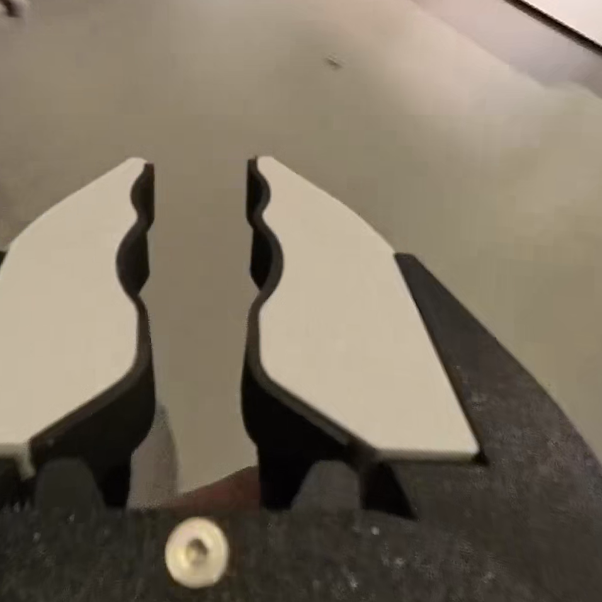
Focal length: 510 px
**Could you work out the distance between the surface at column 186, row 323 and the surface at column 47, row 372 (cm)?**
Looks like 15.5 cm.

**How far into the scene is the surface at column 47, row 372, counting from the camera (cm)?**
It's roughly 6.9 cm from the lens.

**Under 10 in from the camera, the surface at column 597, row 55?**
no

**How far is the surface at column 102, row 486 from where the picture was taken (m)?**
It's about 0.192 m away.

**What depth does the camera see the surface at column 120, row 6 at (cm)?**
Somewhere near 28.3 cm.

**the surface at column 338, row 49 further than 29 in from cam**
no

